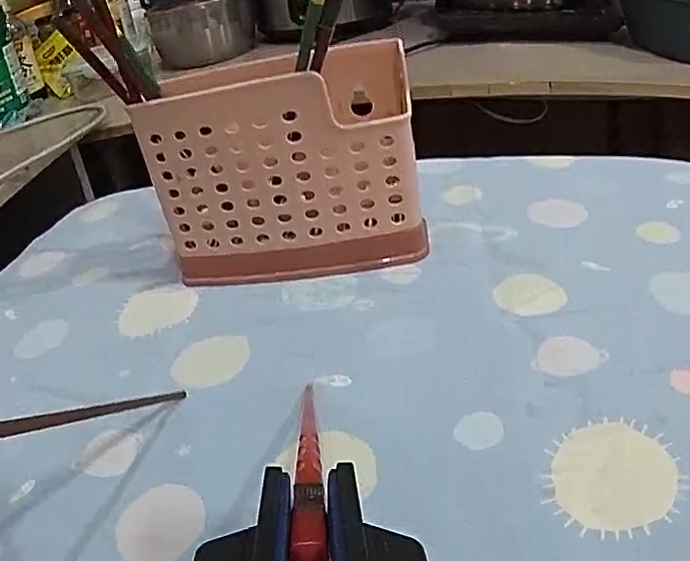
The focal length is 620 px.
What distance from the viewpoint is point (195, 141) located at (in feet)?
1.295

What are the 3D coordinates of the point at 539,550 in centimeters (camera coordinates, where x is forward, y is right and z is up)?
(23.2, 8.2, -11.0)

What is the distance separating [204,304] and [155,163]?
0.105 meters

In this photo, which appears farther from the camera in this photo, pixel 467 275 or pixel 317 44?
pixel 467 275

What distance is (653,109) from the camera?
29.84 inches

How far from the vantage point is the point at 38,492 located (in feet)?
0.980

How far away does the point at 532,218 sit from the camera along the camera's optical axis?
0.462m

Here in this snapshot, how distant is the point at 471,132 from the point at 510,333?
0.498 meters

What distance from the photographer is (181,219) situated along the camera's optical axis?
43.4cm

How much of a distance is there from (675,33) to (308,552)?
84.5cm

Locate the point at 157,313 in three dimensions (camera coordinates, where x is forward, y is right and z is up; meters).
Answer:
(0.431, -0.134, -0.022)

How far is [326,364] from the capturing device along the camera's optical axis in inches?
13.97

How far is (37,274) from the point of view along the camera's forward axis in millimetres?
517

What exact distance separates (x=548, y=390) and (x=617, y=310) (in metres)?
0.084

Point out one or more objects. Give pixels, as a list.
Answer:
- red chopstick (308,454)

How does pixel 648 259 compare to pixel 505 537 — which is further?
pixel 648 259

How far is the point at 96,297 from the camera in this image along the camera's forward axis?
46.4 centimetres

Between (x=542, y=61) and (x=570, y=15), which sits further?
(x=570, y=15)
